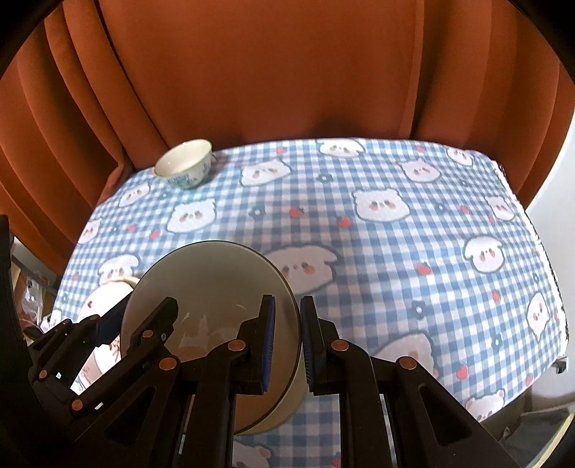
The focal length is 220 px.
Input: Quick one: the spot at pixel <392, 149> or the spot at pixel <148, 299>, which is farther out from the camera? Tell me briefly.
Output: It would be the spot at pixel <392, 149>.
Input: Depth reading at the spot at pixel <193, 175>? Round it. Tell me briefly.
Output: Depth: 37 centimeters.
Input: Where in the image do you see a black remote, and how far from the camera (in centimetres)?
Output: I don't see the black remote anywhere in the frame.
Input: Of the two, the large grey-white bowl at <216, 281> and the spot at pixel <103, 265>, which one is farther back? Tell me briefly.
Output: It would be the spot at pixel <103, 265>.
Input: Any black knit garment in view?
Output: nope
